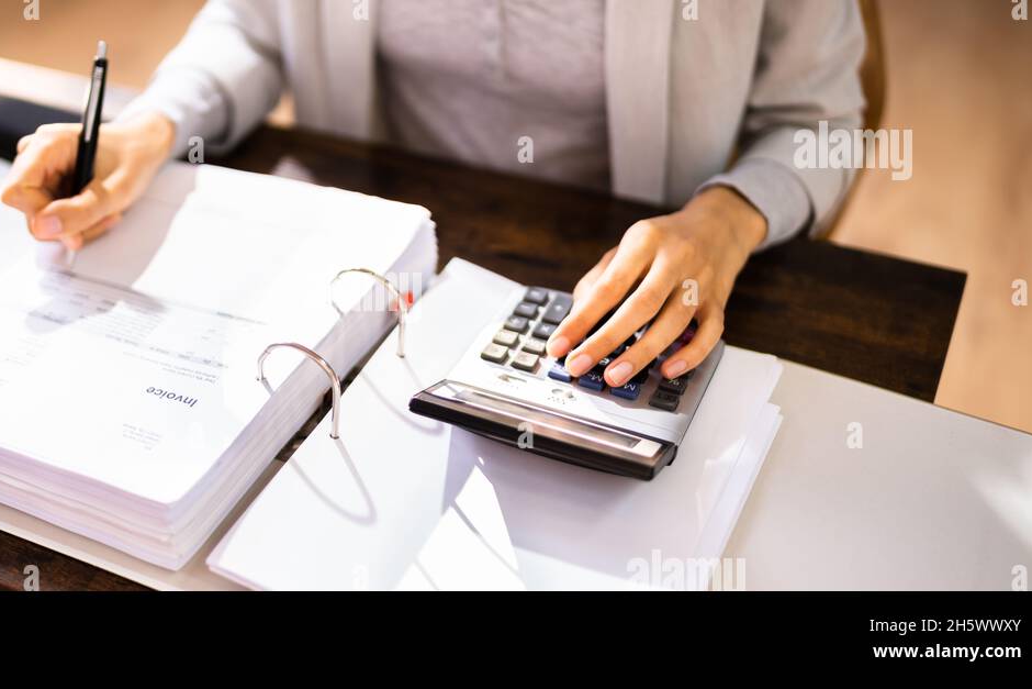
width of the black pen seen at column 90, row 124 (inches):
0.5
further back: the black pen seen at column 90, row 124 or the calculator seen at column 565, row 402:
black pen
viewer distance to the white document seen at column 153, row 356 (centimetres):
72.2
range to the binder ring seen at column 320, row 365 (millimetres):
699
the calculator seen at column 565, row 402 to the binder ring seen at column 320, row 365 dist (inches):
5.4
